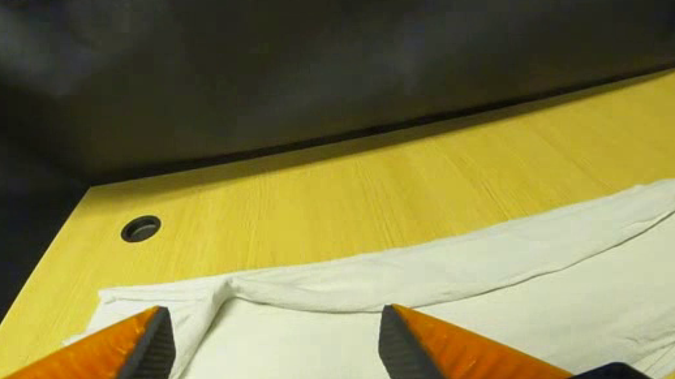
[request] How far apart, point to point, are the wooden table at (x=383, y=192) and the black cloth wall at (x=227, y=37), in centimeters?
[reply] 25.4 cm
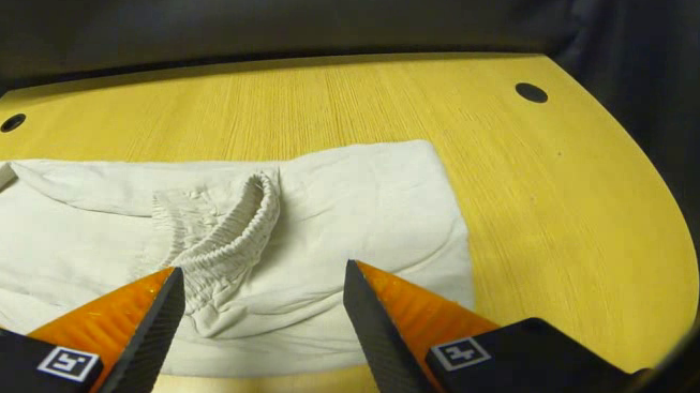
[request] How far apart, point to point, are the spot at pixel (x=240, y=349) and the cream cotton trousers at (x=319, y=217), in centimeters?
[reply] 13.4 cm
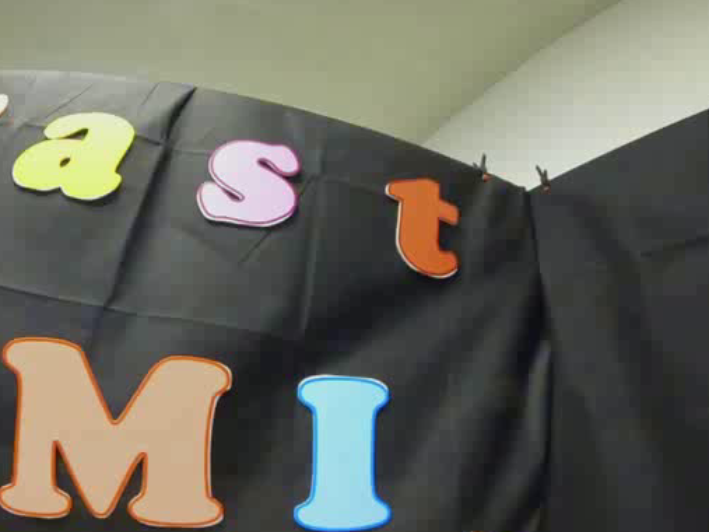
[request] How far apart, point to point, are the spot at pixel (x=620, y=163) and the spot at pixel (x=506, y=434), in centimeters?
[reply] 79.4 cm
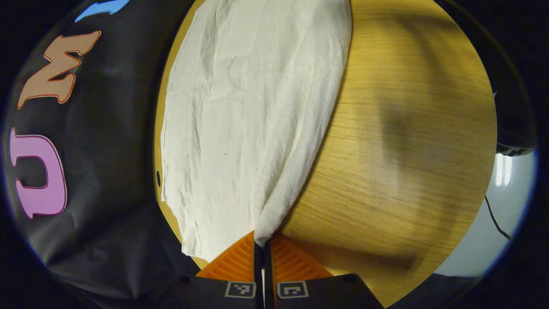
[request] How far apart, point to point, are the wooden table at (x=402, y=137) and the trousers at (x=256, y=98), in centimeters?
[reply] 10.1 cm
